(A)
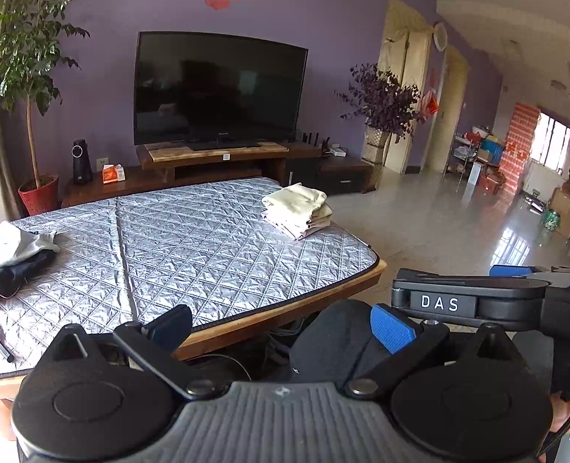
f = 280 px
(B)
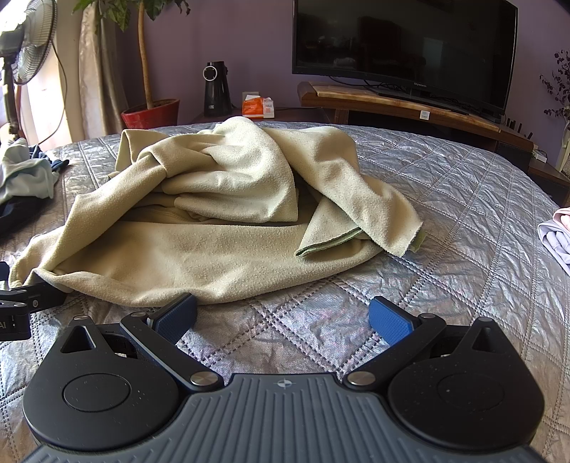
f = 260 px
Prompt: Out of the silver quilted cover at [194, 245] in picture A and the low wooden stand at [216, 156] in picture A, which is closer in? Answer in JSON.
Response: {"result": "silver quilted cover"}

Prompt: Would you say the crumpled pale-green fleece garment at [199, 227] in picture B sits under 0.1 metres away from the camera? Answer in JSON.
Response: {"result": false}

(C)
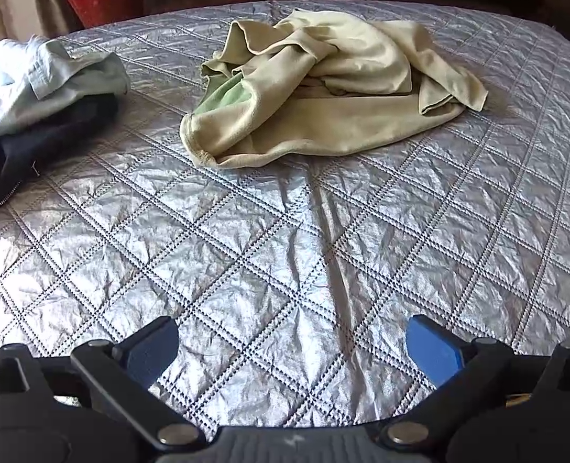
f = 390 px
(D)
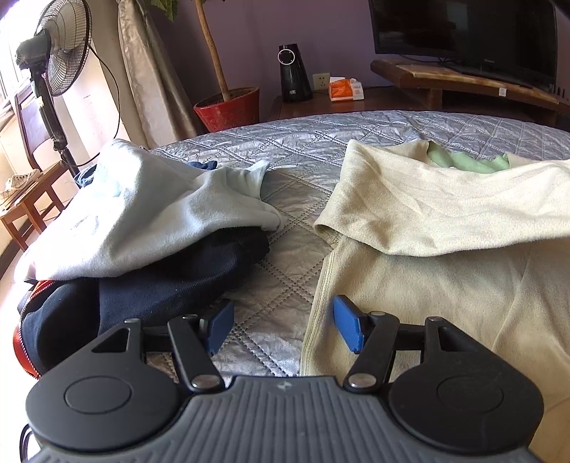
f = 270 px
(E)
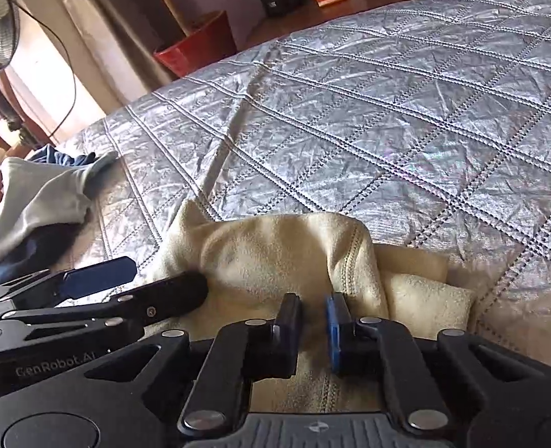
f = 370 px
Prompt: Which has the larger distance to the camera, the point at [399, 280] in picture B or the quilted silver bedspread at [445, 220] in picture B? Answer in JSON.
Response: {"result": "quilted silver bedspread at [445, 220] in picture B"}

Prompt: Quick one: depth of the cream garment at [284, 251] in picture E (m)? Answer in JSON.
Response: {"result_m": 0.16}

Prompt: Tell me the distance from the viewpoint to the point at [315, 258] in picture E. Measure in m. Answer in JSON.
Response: {"result_m": 0.16}

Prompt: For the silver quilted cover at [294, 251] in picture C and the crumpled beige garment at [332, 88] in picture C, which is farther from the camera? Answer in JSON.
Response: {"result": "crumpled beige garment"}

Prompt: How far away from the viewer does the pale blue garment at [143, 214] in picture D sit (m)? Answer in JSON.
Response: {"result_m": 0.18}

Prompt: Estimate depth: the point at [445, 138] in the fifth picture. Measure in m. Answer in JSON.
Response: {"result_m": 0.23}

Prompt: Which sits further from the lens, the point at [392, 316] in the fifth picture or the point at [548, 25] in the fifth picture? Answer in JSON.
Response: {"result": "point at [548, 25] in the fifth picture"}

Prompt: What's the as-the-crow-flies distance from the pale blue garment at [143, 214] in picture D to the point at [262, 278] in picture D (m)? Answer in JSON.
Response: {"result_m": 0.10}

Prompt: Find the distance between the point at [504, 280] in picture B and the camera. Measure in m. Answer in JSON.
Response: {"result_m": 0.16}

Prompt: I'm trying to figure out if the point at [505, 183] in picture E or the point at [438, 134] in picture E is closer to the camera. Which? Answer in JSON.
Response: {"result": "point at [505, 183] in picture E"}

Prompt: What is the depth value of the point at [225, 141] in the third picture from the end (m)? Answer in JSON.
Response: {"result_m": 0.33}

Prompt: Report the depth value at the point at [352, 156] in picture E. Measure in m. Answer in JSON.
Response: {"result_m": 0.26}

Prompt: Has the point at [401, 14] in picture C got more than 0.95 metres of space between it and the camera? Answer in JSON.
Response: {"result": false}

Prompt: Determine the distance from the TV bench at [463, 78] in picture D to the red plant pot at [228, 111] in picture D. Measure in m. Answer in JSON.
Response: {"result_m": 0.88}

